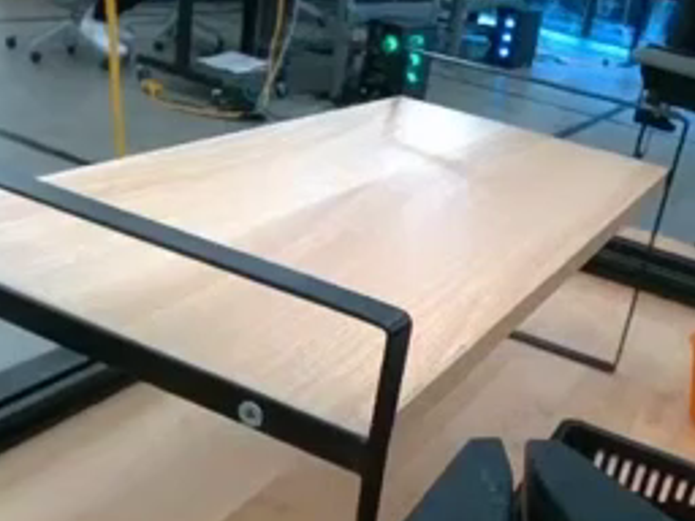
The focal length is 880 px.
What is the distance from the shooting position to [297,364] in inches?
10.23

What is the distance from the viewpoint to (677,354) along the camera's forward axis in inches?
26.01

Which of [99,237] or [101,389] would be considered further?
[101,389]

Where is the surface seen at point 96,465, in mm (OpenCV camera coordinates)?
(-125, 104, 449)

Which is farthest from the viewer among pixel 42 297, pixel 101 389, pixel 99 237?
pixel 101 389

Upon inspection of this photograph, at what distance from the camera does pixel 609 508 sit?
0.08m

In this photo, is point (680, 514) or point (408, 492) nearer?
point (680, 514)

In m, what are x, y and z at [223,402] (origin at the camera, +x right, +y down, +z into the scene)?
(-0.034, 0.040, 0.249)

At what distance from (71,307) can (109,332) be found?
0.02m

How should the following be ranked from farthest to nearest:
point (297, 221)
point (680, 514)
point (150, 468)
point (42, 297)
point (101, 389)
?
point (101, 389) → point (150, 468) → point (680, 514) → point (297, 221) → point (42, 297)

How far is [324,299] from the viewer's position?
223mm

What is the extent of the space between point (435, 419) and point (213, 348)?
29.4 centimetres

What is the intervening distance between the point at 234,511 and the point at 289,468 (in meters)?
0.05

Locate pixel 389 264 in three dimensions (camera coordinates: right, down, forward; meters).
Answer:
(0.017, 0.002, 0.345)

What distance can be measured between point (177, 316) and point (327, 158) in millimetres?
206

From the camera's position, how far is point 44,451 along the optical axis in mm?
454

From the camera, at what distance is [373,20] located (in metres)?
4.31

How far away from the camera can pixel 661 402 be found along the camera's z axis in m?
0.59

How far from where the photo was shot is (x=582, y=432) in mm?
428

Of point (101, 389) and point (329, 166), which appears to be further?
point (101, 389)

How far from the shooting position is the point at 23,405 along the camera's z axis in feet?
1.51

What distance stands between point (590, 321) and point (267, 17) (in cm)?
380.3

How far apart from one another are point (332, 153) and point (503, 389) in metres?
0.21
